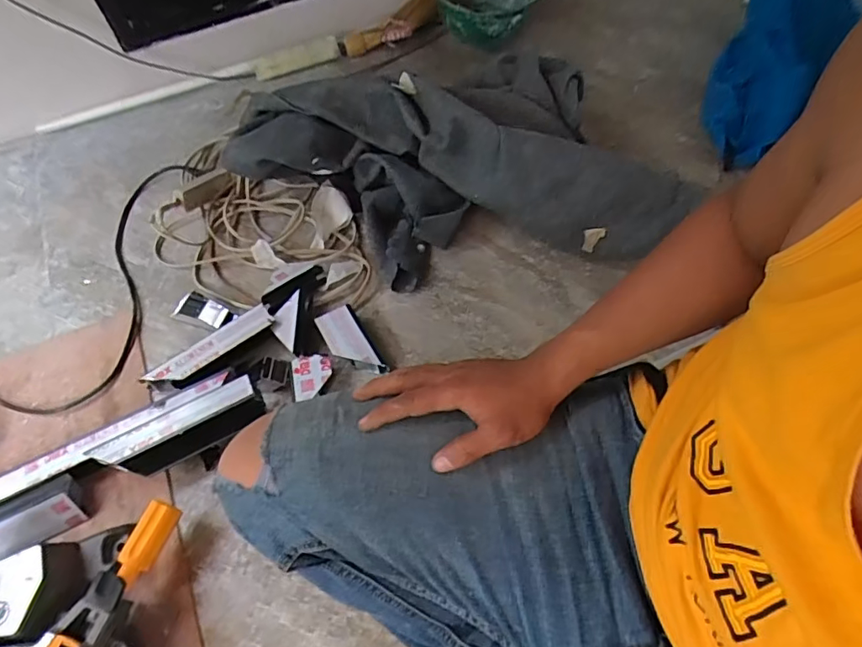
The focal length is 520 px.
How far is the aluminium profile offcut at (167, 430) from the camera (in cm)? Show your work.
Endpoints: (102, 464), (257, 388)
Physical span ≈ 23.2 cm
Span in the image = √((257 - 102)² + (464 - 388)²) = 173 px
Distance from the camera = focal length · physical span / span in the image = 520 · 23.2 / 173 = 69.7 cm
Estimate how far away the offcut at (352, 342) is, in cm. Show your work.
Endpoints: (339, 306), (381, 373)
Physical span ≈ 12.0 cm
Span in the image = √((381 - 339)² + (373 - 306)²) = 79 px
Distance from the camera = focal length · physical span / span in the image = 520 · 12.0 / 79 = 79.0 cm
